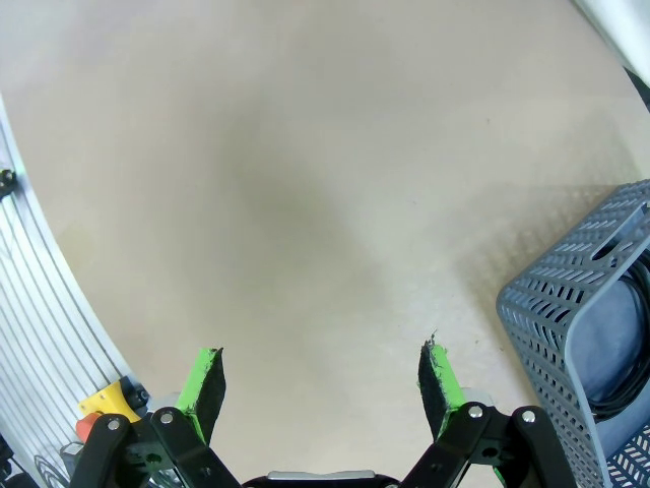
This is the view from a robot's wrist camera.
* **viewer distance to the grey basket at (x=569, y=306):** 0.175 metres
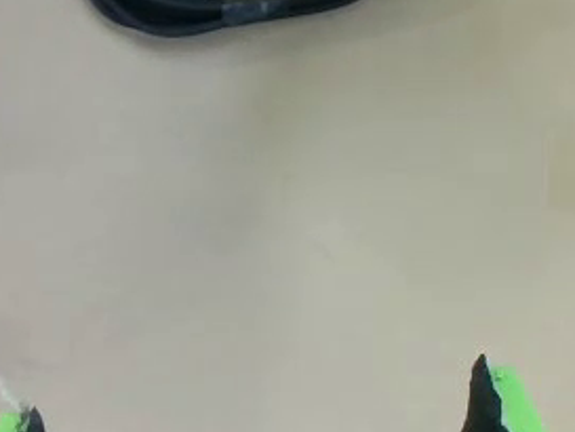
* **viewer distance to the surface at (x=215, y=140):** 0.331 metres
